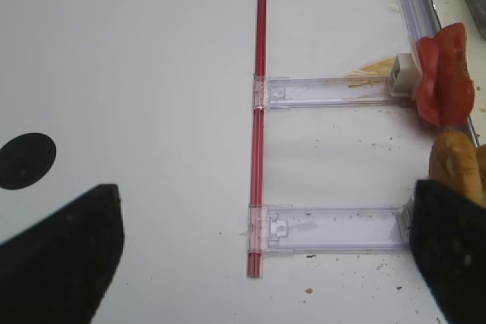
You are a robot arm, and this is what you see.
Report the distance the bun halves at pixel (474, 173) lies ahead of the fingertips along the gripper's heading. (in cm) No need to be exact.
That'd be 12 cm.

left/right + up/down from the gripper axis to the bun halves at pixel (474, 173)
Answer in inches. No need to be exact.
It's 5 in right and 2 in down.

